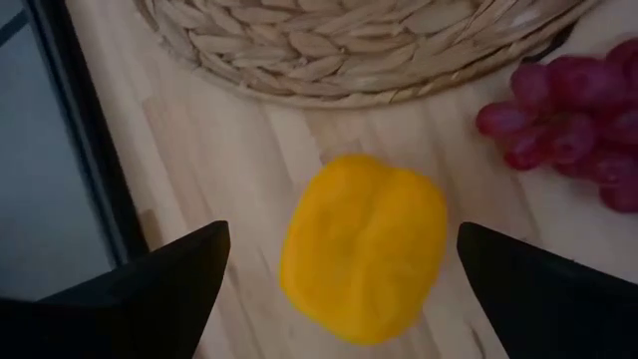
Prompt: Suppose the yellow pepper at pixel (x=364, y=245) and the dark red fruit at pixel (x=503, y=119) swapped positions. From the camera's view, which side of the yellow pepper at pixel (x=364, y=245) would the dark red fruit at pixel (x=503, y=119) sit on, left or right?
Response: left

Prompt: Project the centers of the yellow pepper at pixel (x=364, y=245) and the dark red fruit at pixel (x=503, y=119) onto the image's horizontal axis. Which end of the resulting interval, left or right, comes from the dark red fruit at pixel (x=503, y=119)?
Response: right

